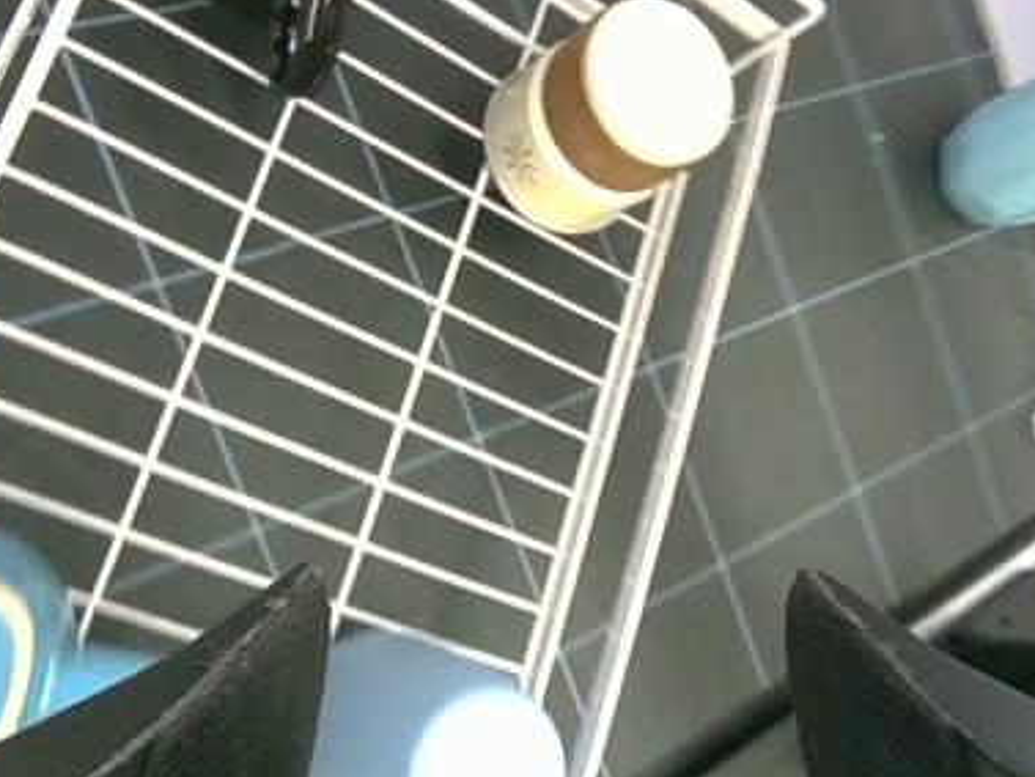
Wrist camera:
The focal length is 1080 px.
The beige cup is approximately 6 cm in width.
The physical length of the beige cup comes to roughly 11 cm.
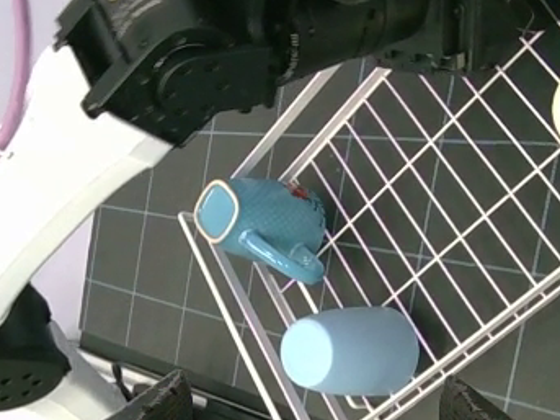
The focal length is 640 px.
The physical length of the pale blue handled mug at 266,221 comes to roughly 12 cm.
